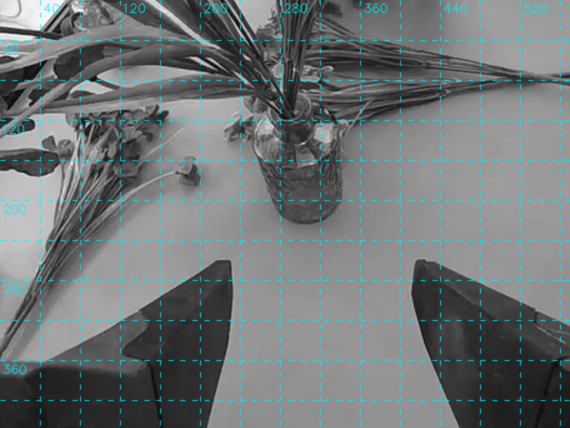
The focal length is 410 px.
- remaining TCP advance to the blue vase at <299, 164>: 17 centimeters
